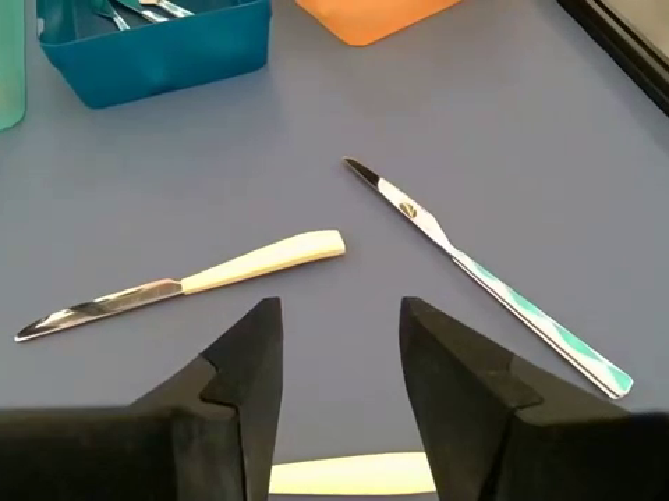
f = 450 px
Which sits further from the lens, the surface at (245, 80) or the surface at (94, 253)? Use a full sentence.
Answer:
Of the surface at (94, 253) and the surface at (245, 80), the one sitting further away is the surface at (245, 80).
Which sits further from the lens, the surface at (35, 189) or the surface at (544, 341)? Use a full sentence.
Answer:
Of the surface at (544, 341) and the surface at (35, 189), the one sitting further away is the surface at (35, 189).
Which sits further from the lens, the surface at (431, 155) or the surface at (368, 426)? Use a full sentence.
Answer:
Of the surface at (368, 426) and the surface at (431, 155), the one sitting further away is the surface at (431, 155).
